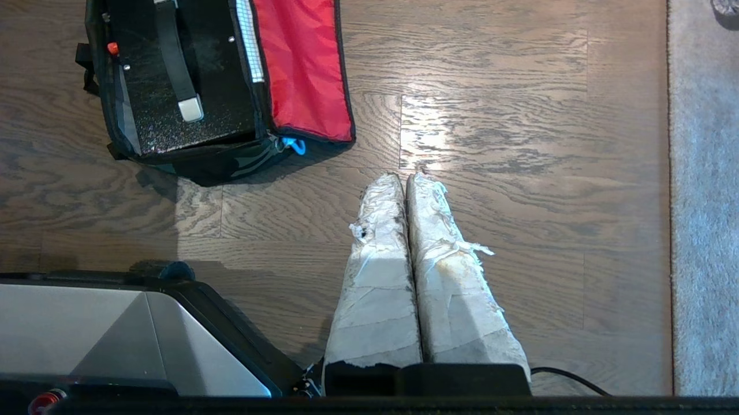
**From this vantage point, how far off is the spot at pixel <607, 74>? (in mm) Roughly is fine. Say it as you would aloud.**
Six hundred four millimetres

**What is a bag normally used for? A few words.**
Carrying and storing things

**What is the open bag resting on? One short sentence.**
The open bag is on the wooden floor.

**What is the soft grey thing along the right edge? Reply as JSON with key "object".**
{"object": "rug"}

